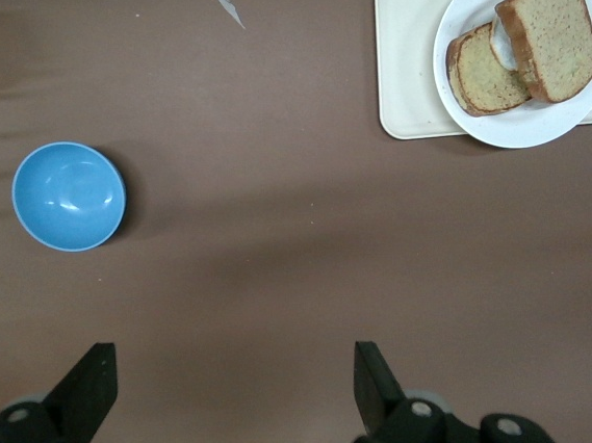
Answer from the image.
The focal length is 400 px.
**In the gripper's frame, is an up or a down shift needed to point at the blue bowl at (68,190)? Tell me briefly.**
Shift up.

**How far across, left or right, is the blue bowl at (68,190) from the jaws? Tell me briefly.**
Just about 24.4 cm left.

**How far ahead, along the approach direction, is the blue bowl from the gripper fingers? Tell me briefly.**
I'd say 36.5 cm.

